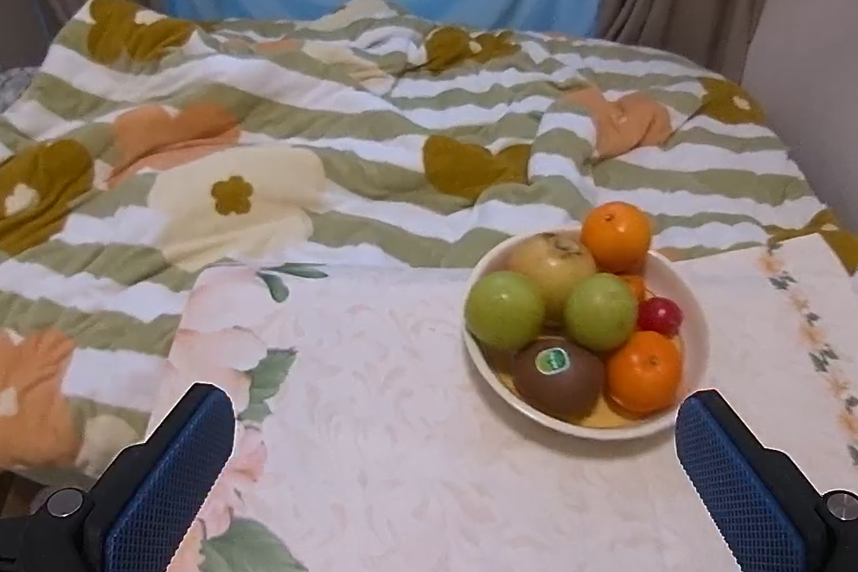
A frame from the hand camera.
Would the brown kiwi go between two walls 2.7 cm apart? Reply YES or NO.
NO
Find the distance between the table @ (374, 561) and the yellow pear @ (553, 264). In centimeters, please. A rough figure will do.
24 cm
Which is nearer to the camera, would you say: the green-striped floral quilt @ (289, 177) or the small red fruit?
the small red fruit
Who's farther from the camera here, the brown kiwi or the table?
the brown kiwi
hey which is further back, the pale floral cloth or the yellow pear
the yellow pear
